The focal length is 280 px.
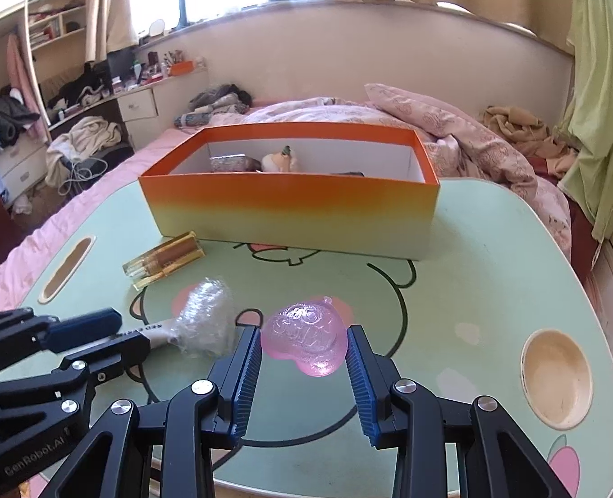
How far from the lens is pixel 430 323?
165mm

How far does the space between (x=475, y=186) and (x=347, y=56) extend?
1092 millimetres

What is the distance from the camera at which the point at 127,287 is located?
0.202 meters

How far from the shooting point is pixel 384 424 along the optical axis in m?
0.065

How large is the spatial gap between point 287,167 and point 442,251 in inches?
6.92

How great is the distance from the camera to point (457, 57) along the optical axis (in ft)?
2.697

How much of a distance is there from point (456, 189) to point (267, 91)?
1338 millimetres

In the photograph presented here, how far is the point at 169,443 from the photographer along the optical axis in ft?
0.165

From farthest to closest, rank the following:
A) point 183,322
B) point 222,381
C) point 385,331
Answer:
1. point 385,331
2. point 183,322
3. point 222,381

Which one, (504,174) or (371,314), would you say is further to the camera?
(504,174)

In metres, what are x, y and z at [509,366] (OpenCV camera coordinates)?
(0.132, 0.074, 0.132)

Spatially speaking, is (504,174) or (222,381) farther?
(504,174)

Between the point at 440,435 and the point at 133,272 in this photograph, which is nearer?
the point at 440,435

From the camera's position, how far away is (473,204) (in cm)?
26.7

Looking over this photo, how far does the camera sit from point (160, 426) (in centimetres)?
6.0

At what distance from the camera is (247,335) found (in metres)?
0.109

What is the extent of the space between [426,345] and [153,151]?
4.305 ft

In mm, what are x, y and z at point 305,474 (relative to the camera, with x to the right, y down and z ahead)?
(0, 110, 103)

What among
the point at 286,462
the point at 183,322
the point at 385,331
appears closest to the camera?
the point at 286,462

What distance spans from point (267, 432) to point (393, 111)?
1.796 feet

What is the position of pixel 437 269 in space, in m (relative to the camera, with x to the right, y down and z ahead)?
(0.103, 0.015, 0.200)

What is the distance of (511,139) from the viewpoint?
704 mm

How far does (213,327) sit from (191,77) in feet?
5.291
